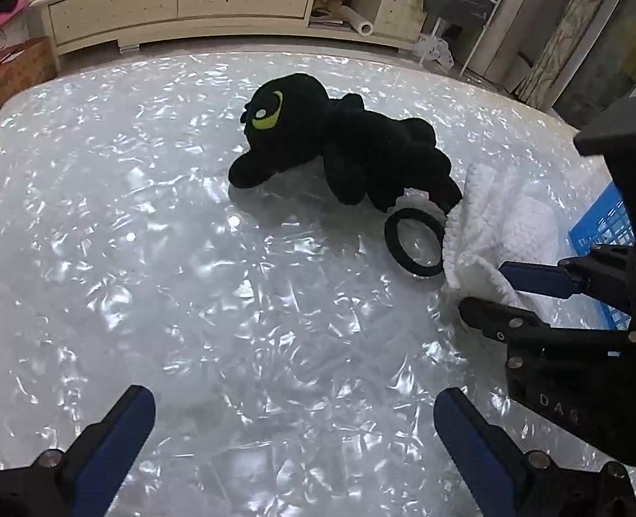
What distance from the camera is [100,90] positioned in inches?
8.79

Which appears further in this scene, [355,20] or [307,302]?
[355,20]

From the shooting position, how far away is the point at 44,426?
9.8cm

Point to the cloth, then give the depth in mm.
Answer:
(516, 226), 192 mm

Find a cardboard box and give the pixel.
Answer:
(7, 75)

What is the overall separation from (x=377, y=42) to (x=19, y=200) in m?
1.65

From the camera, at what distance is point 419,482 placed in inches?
5.00

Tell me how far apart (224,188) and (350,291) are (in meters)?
0.10

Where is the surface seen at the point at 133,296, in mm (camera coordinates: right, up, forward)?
(-90, -17, 143)

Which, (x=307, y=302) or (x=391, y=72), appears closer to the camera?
(x=307, y=302)

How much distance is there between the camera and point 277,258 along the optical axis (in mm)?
173

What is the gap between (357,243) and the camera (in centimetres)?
19.0

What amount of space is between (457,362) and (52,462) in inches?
7.25

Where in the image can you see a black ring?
[391, 243]

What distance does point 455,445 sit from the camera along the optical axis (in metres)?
0.08

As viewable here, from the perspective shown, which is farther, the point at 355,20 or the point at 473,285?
the point at 355,20

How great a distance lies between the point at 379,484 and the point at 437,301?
105 millimetres

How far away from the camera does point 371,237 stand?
0.638 feet

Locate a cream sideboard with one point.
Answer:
(179, 5)

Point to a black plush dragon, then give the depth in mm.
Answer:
(341, 145), 178 mm

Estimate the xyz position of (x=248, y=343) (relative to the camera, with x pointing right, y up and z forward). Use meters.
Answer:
(-0.032, -0.039, 0.146)

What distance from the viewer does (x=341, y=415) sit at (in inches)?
5.42
